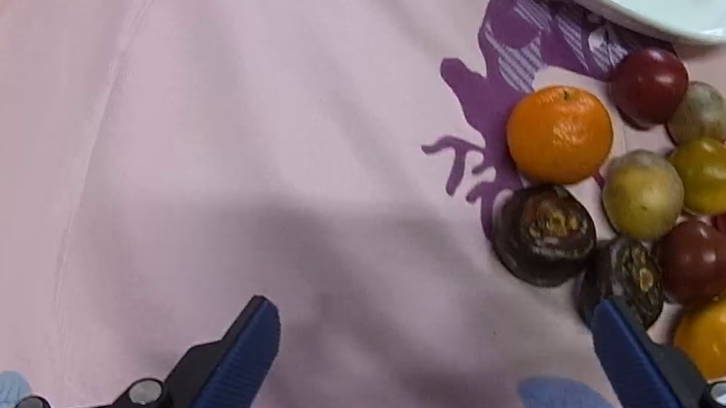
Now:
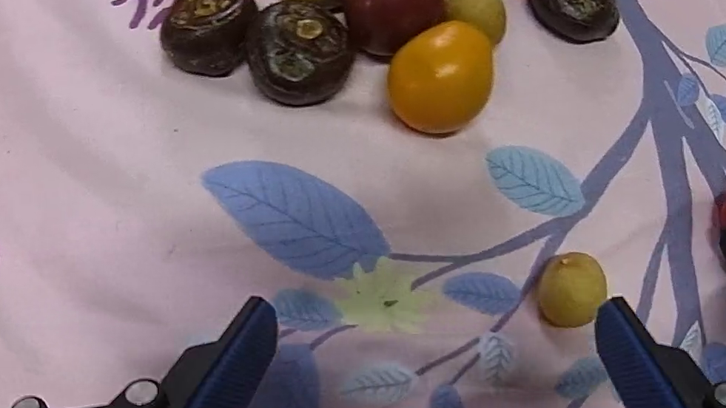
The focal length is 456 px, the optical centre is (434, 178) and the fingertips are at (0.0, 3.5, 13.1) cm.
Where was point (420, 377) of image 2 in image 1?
out of view
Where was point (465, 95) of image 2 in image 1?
out of view
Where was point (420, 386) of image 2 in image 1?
out of view
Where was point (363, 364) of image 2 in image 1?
out of view
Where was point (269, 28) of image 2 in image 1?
[613, 267]
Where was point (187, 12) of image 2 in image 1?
[539, 222]
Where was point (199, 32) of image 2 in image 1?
[554, 254]
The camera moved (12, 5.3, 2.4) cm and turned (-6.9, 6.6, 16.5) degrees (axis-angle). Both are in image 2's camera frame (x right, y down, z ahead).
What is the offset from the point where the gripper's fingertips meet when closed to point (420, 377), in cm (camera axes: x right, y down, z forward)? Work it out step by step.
In image 1: out of view, so can't triangulate
Estimated depth ≈ 13.9 cm
Right of the camera ≈ -0.4 cm
Down from the camera ≈ 6.5 cm
From the fingertips = (right, down, depth) - fingertips = (-0.4, 6.5, 13.9) - (0.0, 3.5, 13.1) = (-0.4, 3.0, 0.8) cm
If I closed now, would that point be between the fingertips? no
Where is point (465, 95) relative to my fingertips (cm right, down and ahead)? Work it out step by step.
In image 1: out of view, so can't triangulate
Estimated depth ≈ 15.8 cm
Right of the camera = (x - centre x) · depth / focal length = (465 - 434) · 15.8 / 456 = 1.1 cm
Down from the camera = (y - centre y) · depth / focal length = (95 - 178) · 15.8 / 456 = -2.9 cm
From the fingertips = (right, down, depth) - fingertips = (1.1, -2.9, 15.8) - (0.0, 3.5, 13.1) = (1.1, -6.4, 2.7) cm
If I closed now, would that point be between the fingertips? no
